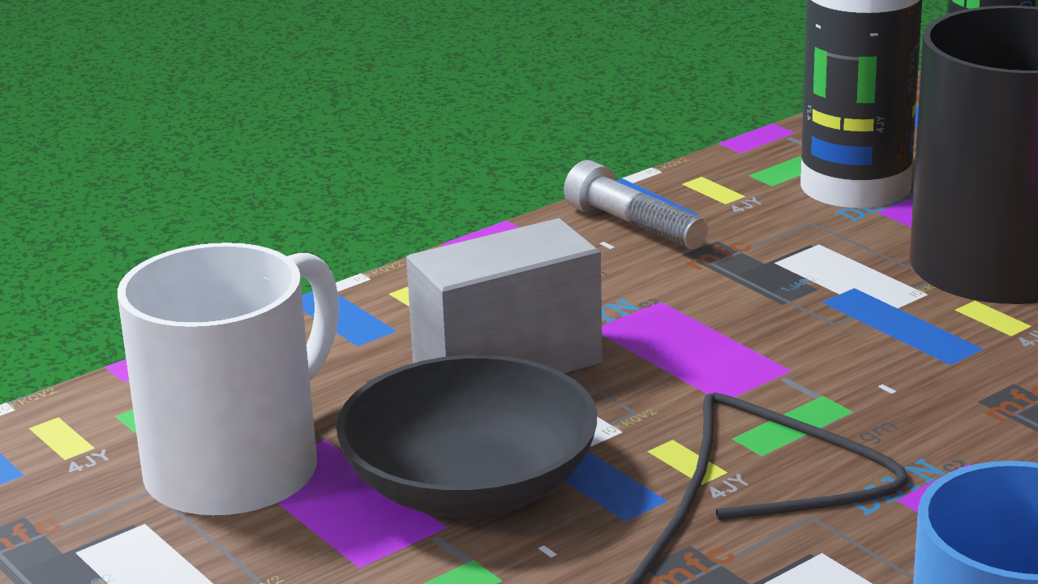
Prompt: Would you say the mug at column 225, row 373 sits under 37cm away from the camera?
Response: no

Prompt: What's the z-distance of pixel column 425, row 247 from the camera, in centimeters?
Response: 243.7cm

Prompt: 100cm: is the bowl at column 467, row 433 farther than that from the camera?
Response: no

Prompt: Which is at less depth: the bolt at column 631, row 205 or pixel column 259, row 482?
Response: pixel column 259, row 482

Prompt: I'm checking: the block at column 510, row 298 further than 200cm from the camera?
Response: no

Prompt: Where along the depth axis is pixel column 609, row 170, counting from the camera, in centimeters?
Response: 101.9cm

